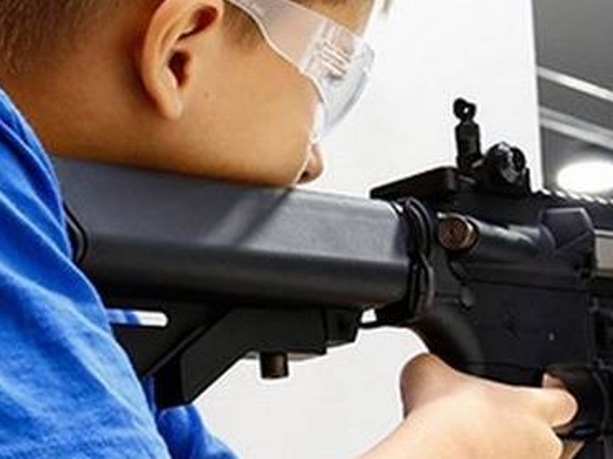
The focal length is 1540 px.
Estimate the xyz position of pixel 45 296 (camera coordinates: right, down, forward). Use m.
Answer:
(-0.07, 0.02, 0.42)

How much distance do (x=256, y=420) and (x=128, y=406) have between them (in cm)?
41

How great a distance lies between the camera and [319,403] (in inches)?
34.2

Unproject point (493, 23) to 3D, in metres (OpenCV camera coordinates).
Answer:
(0.13, -0.14, 1.04)

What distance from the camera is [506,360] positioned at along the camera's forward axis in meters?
0.64

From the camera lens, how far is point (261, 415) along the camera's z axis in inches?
32.8

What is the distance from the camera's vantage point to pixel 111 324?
527 mm

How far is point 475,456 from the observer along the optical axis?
21.8 inches

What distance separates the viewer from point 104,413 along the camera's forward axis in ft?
1.35

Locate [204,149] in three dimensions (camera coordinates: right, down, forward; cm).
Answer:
(-4, -3, 56)

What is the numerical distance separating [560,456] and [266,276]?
0.19 metres

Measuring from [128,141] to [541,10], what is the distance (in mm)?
2141

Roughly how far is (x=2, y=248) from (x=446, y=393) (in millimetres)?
228

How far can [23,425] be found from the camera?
0.40 metres

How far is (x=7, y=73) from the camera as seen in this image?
1.84 feet

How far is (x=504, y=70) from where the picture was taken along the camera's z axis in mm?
1042

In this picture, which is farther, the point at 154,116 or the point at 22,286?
the point at 154,116

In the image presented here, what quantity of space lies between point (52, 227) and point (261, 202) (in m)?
0.13

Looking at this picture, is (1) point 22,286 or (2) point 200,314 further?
(2) point 200,314

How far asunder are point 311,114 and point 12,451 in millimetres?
244

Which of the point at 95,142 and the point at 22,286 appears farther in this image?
the point at 95,142
